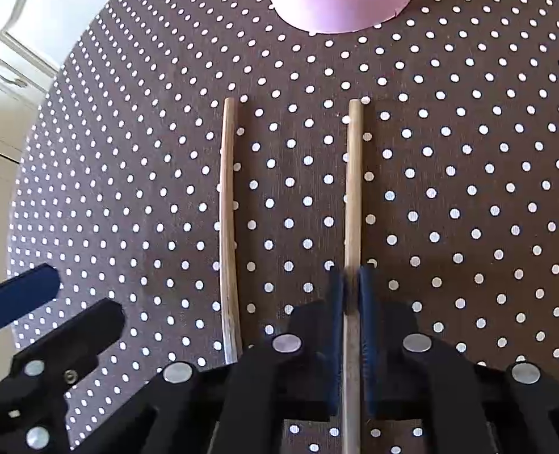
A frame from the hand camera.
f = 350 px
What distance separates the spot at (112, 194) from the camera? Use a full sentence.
The camera sees the spot at (112, 194) at a depth of 16.2 cm.

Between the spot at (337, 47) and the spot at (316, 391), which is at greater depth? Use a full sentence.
Of the spot at (337, 47) and the spot at (316, 391), the more remote from the camera is the spot at (337, 47).

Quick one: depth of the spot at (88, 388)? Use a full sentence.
The distance from the camera to the spot at (88, 388) comes out to 15.3 cm.

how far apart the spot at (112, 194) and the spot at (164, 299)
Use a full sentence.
The straight-line distance between the spot at (112, 194) and the spot at (164, 299) is 6.0 cm.

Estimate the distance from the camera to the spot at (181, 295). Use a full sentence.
The spot at (181, 295) sits 13.9 cm from the camera.

